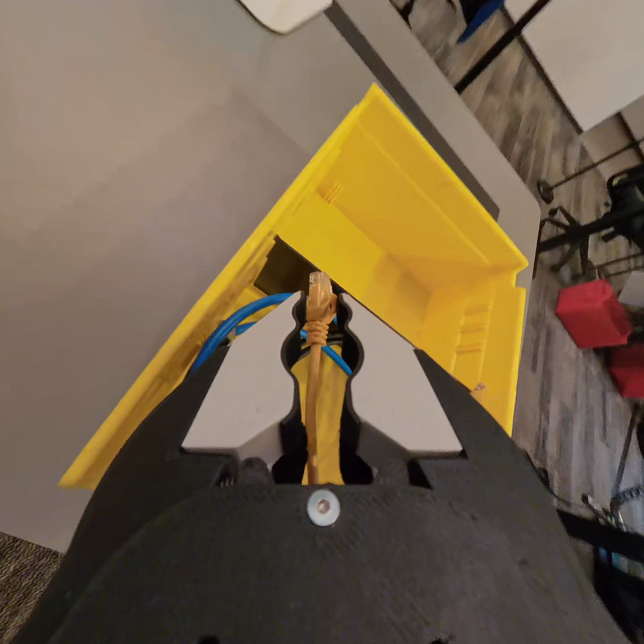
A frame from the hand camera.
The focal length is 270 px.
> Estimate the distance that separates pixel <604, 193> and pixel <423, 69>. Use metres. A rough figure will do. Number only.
4.80
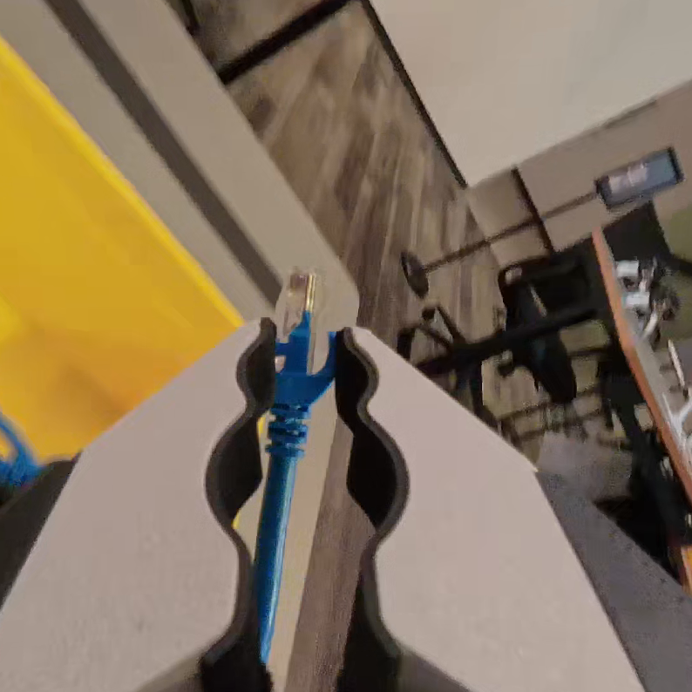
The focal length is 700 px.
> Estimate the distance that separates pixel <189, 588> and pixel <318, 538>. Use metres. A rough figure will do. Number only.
1.86
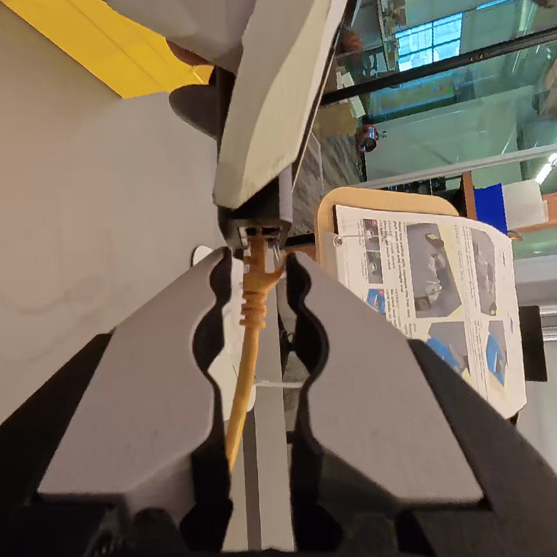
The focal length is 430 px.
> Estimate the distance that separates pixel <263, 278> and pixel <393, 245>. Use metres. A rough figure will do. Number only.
0.45
